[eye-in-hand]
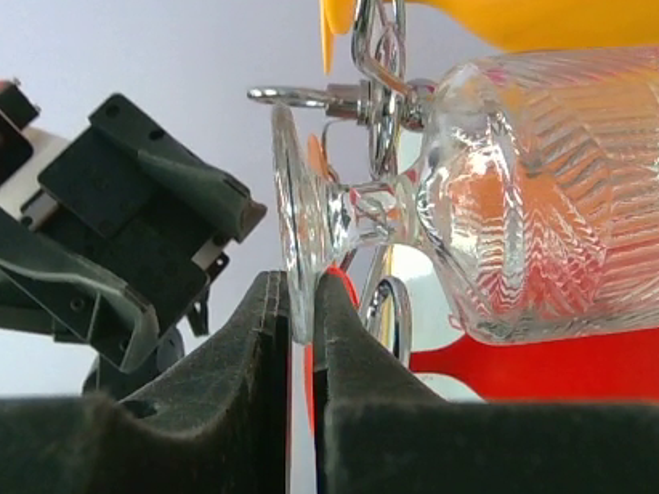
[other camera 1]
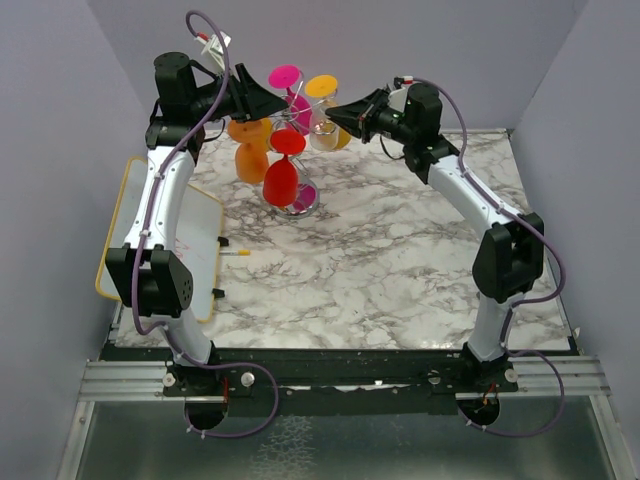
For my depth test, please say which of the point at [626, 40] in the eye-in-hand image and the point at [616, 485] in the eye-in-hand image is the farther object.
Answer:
The point at [626, 40] in the eye-in-hand image.
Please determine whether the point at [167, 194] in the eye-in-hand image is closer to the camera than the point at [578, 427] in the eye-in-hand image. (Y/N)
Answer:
N.
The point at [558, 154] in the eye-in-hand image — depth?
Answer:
12 centimeters.
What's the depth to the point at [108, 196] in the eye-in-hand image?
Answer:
32 centimeters.
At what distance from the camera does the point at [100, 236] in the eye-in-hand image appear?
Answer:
31 centimeters.
